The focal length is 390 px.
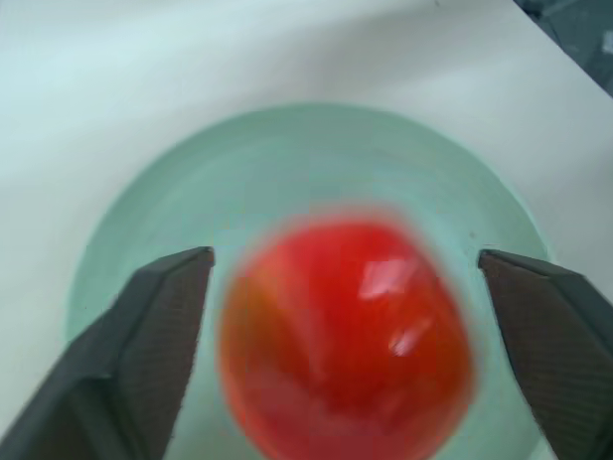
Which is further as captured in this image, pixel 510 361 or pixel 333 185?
pixel 333 185

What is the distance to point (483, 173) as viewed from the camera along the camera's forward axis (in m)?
0.20

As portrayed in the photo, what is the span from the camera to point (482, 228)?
0.19 meters

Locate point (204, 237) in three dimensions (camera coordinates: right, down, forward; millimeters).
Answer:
(-48, 4, 187)

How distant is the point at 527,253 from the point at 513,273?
10.5cm

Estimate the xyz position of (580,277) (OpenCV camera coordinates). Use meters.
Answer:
(0.053, 0.009, 0.076)

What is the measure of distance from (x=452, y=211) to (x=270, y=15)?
207mm

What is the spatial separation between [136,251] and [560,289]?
16.6 cm

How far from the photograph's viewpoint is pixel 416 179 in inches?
7.84

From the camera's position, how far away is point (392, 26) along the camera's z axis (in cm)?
28.2

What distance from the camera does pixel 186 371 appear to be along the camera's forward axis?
3.26 inches

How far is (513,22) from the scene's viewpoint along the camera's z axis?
28.5 centimetres

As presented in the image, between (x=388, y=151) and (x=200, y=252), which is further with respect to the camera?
(x=388, y=151)

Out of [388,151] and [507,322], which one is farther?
[388,151]

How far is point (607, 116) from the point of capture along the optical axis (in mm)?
232

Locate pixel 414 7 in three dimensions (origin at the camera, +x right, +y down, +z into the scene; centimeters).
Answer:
(8.2, -16.8, 29.4)

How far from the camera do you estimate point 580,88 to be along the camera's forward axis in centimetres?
24.7

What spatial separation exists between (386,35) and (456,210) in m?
0.15

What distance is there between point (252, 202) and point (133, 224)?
0.187ft

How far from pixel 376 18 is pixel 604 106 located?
0.532ft

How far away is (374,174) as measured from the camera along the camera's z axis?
0.20 metres
